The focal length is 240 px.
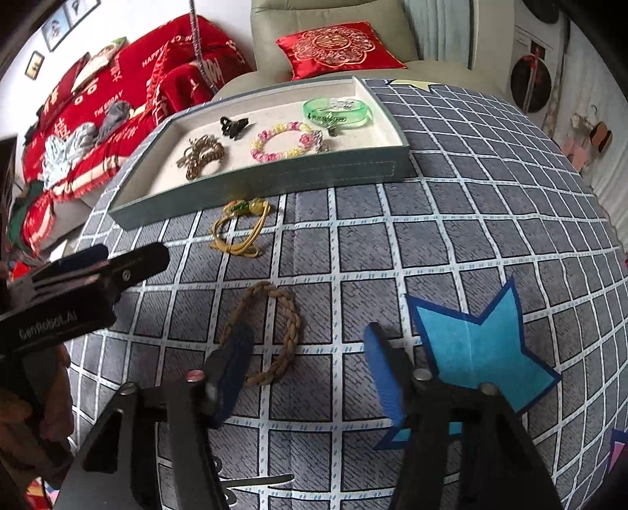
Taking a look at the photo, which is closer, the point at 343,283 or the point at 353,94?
the point at 343,283

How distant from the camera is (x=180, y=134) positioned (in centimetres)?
30.6

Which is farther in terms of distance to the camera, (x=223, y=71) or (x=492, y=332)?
(x=223, y=71)

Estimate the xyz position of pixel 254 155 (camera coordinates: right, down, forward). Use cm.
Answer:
(-5.2, -10.9, 21.4)

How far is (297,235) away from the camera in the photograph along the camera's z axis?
16.7 centimetres

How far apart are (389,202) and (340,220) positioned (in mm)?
40

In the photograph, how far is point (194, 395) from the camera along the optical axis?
0.064 metres

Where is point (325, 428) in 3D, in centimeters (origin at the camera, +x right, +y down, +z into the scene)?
(0.9, 8.3, 10.5)

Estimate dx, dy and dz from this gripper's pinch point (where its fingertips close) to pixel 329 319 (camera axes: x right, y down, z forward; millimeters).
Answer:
(11, -7, 5)

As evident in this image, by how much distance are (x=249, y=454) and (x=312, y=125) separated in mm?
300

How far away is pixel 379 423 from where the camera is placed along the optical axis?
0.333 ft

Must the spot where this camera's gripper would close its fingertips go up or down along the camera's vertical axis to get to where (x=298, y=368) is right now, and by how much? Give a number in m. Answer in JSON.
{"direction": "down", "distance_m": 0.018}

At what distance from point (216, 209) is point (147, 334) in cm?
11.9

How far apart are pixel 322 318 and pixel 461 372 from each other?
88 millimetres

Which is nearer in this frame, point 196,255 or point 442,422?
point 442,422

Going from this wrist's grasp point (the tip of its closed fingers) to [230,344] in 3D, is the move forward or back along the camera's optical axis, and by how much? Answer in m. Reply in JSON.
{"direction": "back", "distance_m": 0.038}

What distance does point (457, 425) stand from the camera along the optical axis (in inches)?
3.55

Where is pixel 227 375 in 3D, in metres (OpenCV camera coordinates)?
(-0.028, 0.038, 0.075)

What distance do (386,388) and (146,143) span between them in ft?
1.654

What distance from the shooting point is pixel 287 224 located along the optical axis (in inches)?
6.82

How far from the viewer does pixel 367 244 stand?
153mm

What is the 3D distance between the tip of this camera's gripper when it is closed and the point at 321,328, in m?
0.008

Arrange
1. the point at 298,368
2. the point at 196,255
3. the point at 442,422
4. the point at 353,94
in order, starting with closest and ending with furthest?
the point at 442,422 → the point at 298,368 → the point at 196,255 → the point at 353,94

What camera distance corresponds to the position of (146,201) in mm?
178

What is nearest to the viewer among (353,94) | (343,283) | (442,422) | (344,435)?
(442,422)

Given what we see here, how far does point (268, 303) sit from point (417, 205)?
0.423 feet

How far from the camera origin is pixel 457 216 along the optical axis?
0.155 meters
